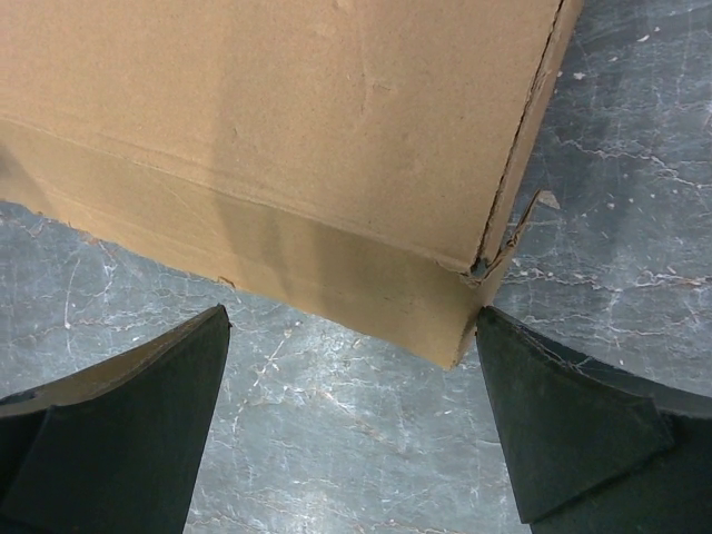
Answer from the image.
the spot at (518, 286) vs the spot at (69, 359) nearer = the spot at (518, 286)
depth of the spot at (132, 104) = 14.8 cm
the spot at (565, 379) z distance from camera = 8.7 cm
the spot at (237, 326) camera distance = 22.5 cm
the spot at (626, 382) camera distance = 8.3 cm
distance from camera to the spot at (468, 20) = 11.6 cm
